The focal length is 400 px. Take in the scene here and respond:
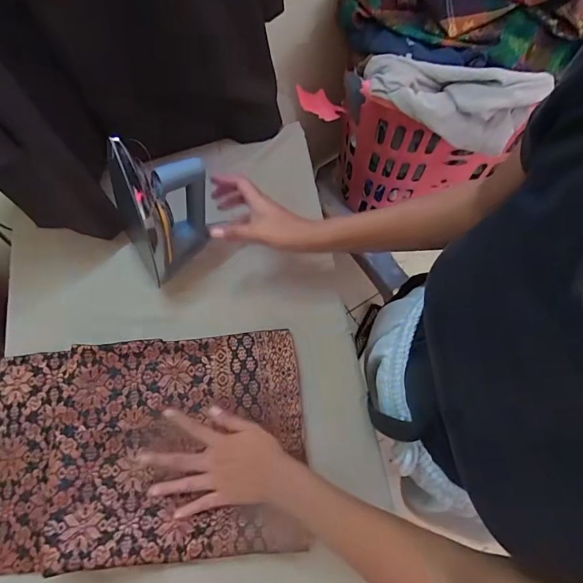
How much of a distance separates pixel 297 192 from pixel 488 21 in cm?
38.4

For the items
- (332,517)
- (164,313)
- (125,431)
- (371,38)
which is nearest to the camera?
(332,517)

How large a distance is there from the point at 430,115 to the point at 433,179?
22.3 centimetres

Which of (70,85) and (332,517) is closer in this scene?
(332,517)

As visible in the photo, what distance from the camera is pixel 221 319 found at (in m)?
0.556

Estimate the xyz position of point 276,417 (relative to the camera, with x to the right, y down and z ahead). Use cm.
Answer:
(-1.9, 15.5, 49.6)

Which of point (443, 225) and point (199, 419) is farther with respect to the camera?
point (199, 419)

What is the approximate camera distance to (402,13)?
621 millimetres

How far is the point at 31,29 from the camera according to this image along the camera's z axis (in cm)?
41.5

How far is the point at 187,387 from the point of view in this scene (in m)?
0.515

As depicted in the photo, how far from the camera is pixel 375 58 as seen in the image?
2.070ft

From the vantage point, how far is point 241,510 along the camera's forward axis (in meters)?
0.464

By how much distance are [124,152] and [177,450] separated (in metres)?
0.342

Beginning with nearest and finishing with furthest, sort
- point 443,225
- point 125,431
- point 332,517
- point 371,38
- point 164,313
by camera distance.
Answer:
point 332,517, point 443,225, point 125,431, point 164,313, point 371,38

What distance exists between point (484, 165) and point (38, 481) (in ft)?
2.785

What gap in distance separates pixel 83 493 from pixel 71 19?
0.525 m

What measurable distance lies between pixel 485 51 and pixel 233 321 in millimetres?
533

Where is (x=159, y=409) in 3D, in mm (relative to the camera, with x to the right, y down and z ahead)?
(-165, 148, 502)

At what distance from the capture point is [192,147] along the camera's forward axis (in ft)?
2.077

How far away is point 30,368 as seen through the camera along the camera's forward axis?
530 millimetres

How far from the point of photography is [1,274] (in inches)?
28.63

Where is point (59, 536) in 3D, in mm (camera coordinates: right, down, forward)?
(-253, 267, 438)

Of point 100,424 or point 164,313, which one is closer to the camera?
point 100,424
